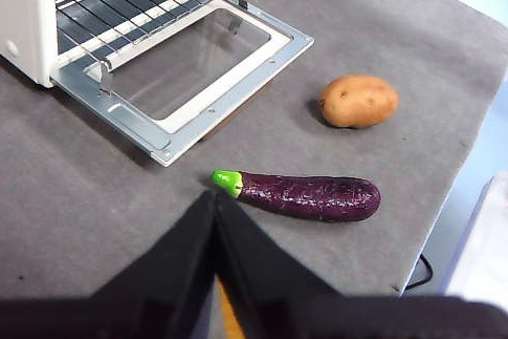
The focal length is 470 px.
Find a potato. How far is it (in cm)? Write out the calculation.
Pixel: (356, 101)
Endpoints: (319, 101), (398, 101)
Apparent size = 398 - 319 = 79 px
Physical size: about 9.1 cm
Distance from the camera = focal length * physical size / apparent size = 470 * 9.1 / 79 = 54.1 cm
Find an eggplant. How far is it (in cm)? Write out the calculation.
Pixel: (322, 198)
Endpoints: (294, 217), (296, 177)
Apparent size = sqrt((296 - 294)^2 + (217 - 177)^2) = 40 px
Physical size: about 3.9 cm
Distance from the camera = focal length * physical size / apparent size = 470 * 3.9 / 40 = 45.8 cm
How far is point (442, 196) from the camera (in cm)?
53.1
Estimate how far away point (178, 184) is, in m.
0.475
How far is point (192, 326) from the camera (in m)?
0.089
